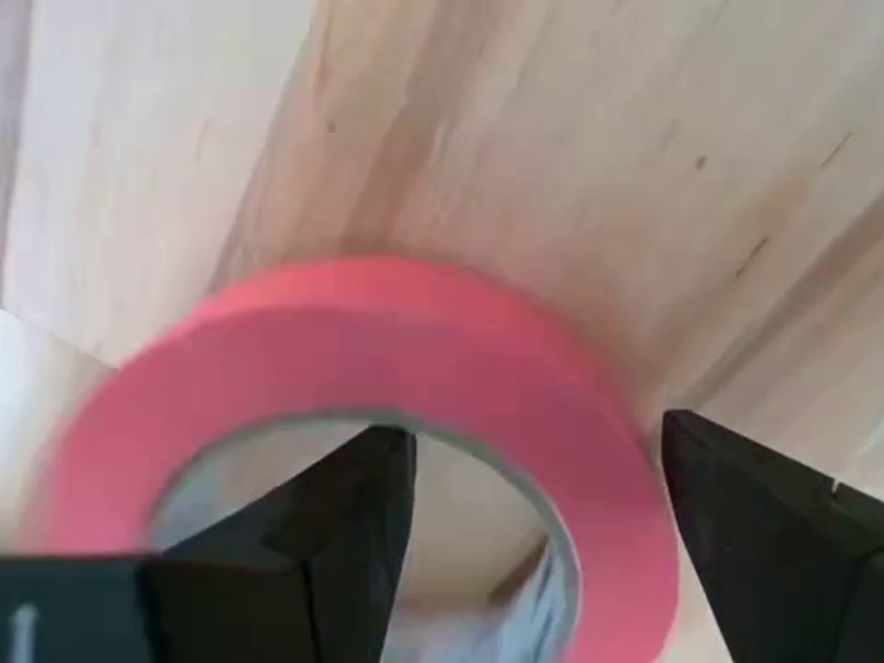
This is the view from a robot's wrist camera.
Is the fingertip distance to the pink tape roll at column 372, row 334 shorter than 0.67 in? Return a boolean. false
